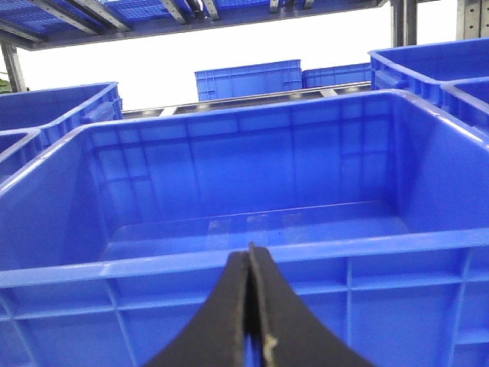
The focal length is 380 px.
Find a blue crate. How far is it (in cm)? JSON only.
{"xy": [273, 76], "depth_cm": 155.4}
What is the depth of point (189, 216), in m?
0.557
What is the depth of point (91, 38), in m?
2.180
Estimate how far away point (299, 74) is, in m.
1.552
